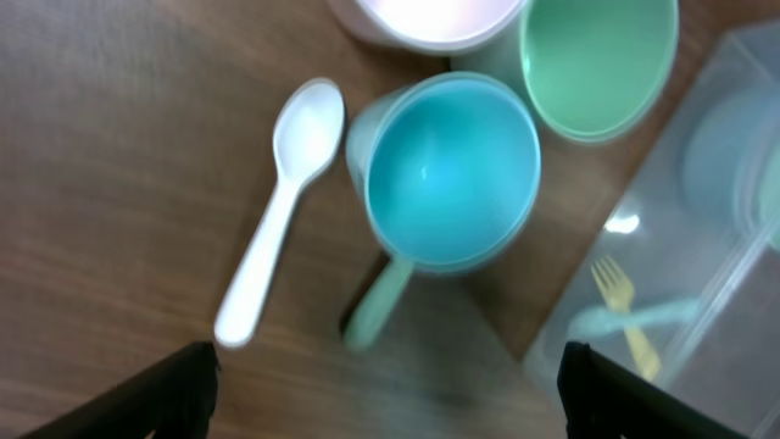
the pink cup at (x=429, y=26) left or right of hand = right
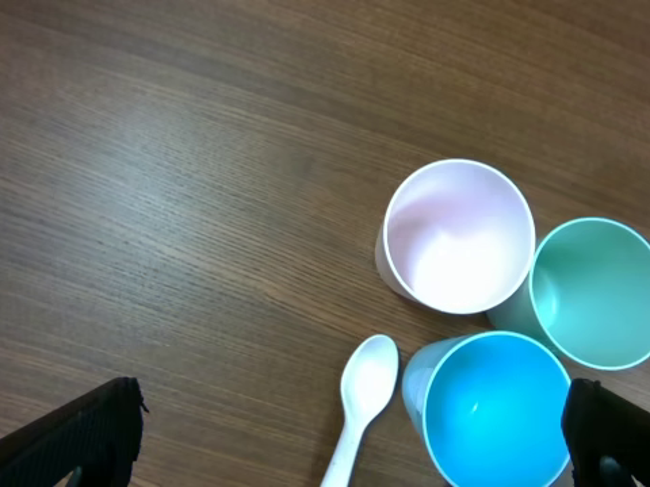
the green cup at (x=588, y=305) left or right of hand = right
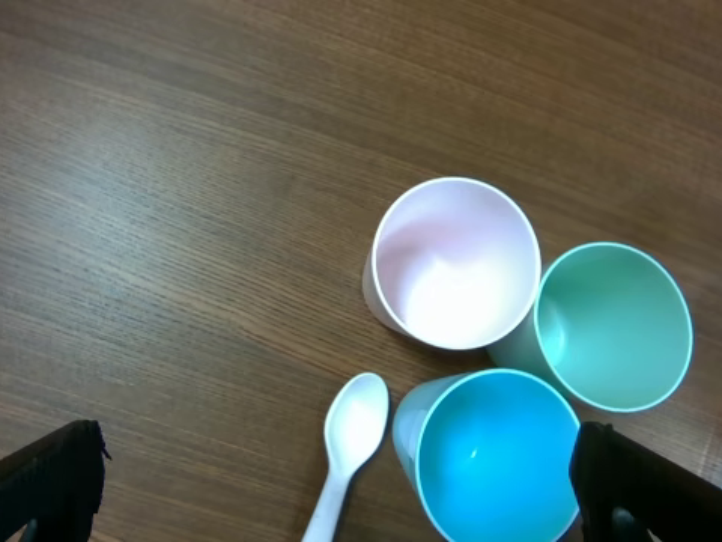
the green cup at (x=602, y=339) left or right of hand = right
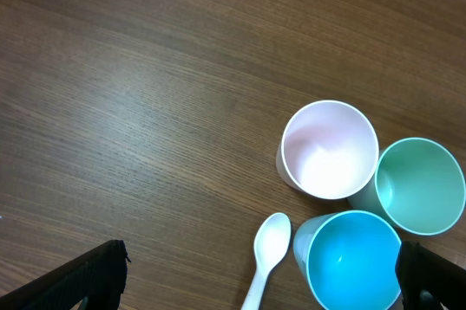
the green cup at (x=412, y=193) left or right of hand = right
